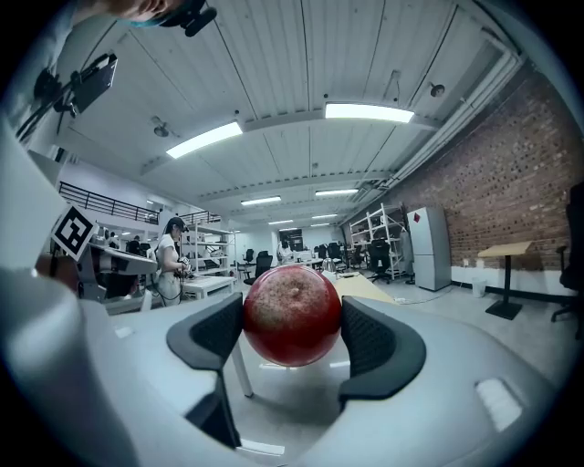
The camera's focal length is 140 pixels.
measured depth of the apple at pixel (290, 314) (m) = 0.07
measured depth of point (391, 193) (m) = 3.44
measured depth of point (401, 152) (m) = 2.32
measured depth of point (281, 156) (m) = 2.49
